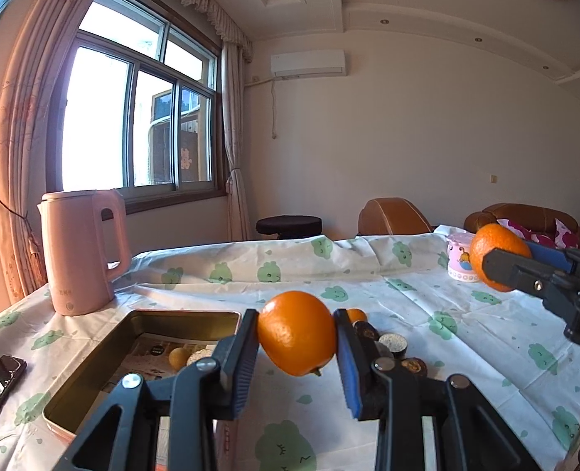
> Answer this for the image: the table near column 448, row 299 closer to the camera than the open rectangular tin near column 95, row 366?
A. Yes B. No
B
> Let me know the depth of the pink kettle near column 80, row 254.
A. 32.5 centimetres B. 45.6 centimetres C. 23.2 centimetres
A
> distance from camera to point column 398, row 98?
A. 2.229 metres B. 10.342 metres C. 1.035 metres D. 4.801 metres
A
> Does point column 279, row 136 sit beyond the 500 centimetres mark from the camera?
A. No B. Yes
A
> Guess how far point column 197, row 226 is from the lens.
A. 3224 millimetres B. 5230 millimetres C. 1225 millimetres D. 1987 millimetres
D
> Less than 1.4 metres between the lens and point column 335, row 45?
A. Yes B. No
B
